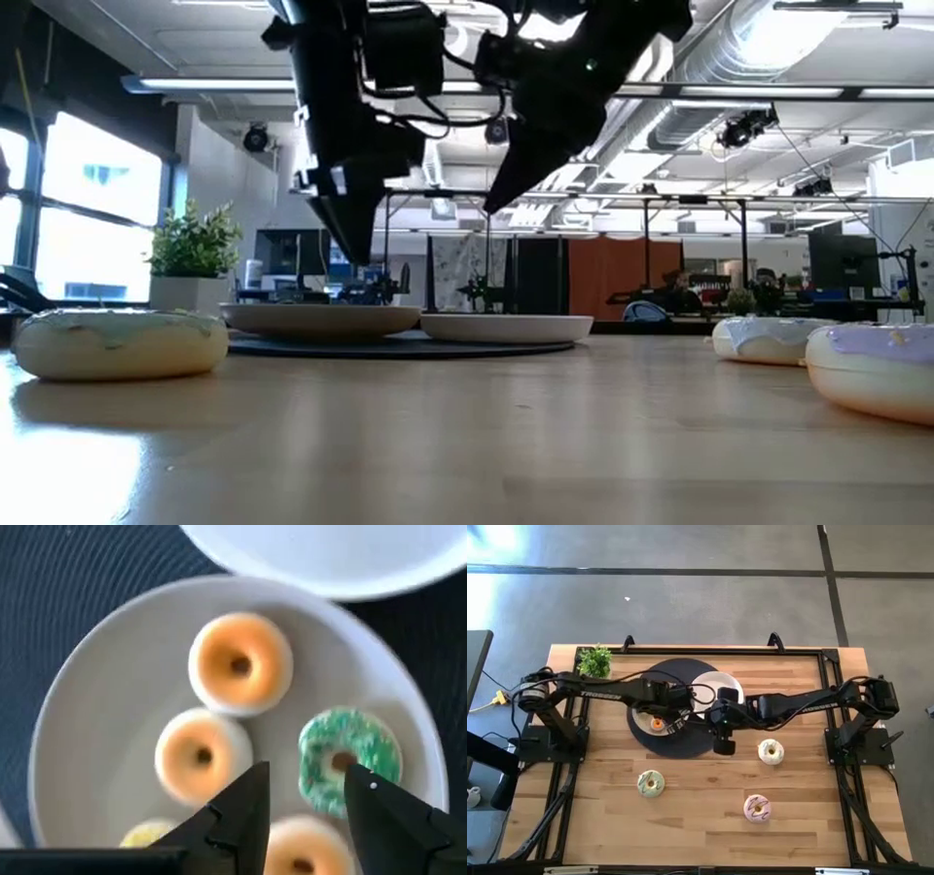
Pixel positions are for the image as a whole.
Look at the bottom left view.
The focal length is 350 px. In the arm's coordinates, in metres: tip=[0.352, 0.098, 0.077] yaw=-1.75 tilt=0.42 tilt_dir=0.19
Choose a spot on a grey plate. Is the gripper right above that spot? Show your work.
Grey plate: at (97, 696)
Going straight down, the gripper lands at: (322, 768)
Offset right in the image ~ -0.117 m
Offset up in the image ~ 0.036 m
Image right, in the arm's axes = (cos(yaw), sin(yaw)) = (cos(-1.75), sin(-1.75)) = (-0.178, -0.984)
Image up, in the arm's axes = (-sin(yaw), cos(yaw)) = (0.984, -0.178)
Move = offset right * image right + offset up * image up = -0.117 * (-0.178, -0.984) + 0.036 * (0.984, -0.178) = (0.056, 0.109) m
Goal = tip + move = (0.352, 0.098) + (0.056, 0.109) = (0.408, 0.207) m
Length of the move = sqrt(0.056**2 + 0.109**2) = 0.123 m
Lined up (within 0.02 m)? 0.123 >= 0.02, so no
